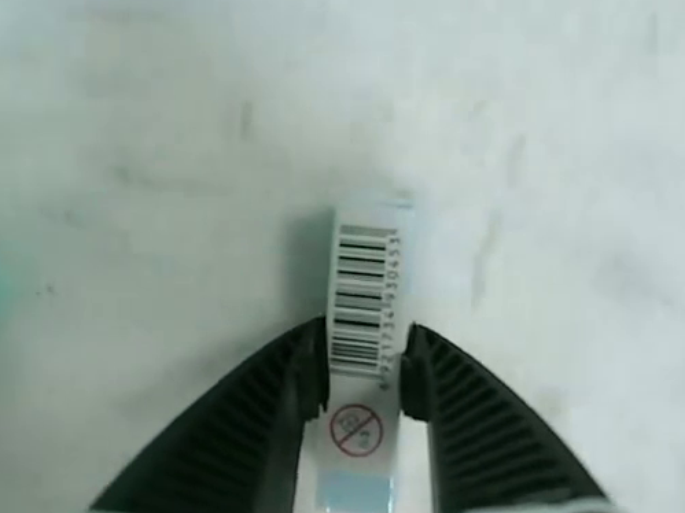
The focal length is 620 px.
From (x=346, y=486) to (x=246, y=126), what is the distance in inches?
3.12

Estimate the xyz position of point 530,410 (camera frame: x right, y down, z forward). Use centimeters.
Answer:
(3.2, 2.6, 10.4)

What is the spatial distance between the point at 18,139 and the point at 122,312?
1.68 inches

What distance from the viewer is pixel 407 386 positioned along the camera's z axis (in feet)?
0.397

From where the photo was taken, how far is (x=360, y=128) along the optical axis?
0.132m

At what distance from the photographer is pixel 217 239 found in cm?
13.5

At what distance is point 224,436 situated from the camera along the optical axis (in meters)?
0.099

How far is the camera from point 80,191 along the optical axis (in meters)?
0.137

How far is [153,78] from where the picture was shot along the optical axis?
134 millimetres

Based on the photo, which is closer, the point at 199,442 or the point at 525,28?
the point at 199,442

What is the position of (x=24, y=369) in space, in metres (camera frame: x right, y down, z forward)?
(-0.069, 0.025, 0.140)

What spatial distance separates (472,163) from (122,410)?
93 mm

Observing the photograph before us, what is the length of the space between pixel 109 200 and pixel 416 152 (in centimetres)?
6.6

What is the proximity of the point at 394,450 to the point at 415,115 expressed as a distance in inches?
2.76

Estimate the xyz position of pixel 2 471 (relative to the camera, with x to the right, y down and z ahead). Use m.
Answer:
(-0.074, 0.047, 0.141)

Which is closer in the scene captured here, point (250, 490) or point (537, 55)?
point (250, 490)

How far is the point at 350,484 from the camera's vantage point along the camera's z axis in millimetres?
132

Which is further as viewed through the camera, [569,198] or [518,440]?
[569,198]

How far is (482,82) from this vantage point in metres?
0.129

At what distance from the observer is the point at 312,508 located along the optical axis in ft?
0.451

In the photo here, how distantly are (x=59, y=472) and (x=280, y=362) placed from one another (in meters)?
0.061
